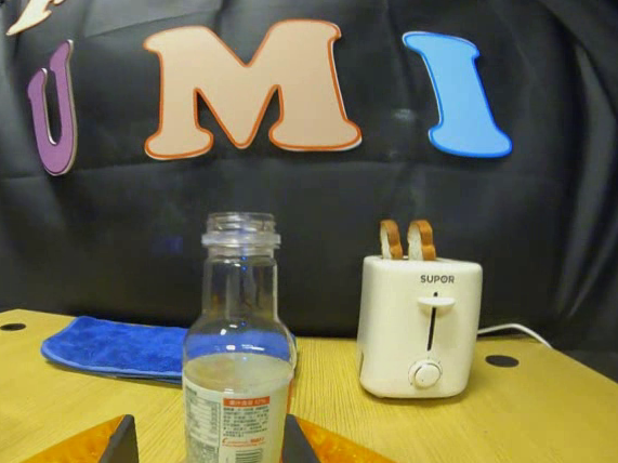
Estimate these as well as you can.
### What's the depth of the surface at (434, 352) in this frame?
[1] 2.2 in
[2] 7.0 in
[3] 12.5 in
[4] 3.9 in
[3] 12.5 in

### nearer the camera? the surface at (407, 357) or the surface at (75, 184)
[1] the surface at (75, 184)
[2] the surface at (407, 357)
[2] the surface at (407, 357)

### Camera distance of the surface at (156, 253)?
[1] 47.9 in
[2] 22.7 in
[3] 101.0 in
[4] 10.8 in
[2] 22.7 in

### Work out how far the surface at (75, 184) is from the surface at (221, 137).
[1] 35.1 in
[2] 21.2 in
[3] 12.8 in
[3] 12.8 in

### What's the distance between the surface at (434, 352) and the surface at (406, 52)?
[1] 40.0 in
[2] 21.7 in
[3] 6.4 in
[4] 11.8 in
[2] 21.7 in

### Tell me the distance between the camera and the surface at (221, 137).
[1] 49.8 in
[2] 33.2 in
[3] 74.7 in
[4] 22.1 in
[4] 22.1 in

### What depth does the camera see the surface at (406, 52) at?
[1] 9.8 in
[2] 4.5 in
[3] 2.0 in
[4] 21.4 in
[4] 21.4 in

### What's the camera's distance to the surface at (187, 68)?
[1] 53.4 in
[2] 22.1 in
[3] 34.3 in
[4] 83.1 in
[2] 22.1 in

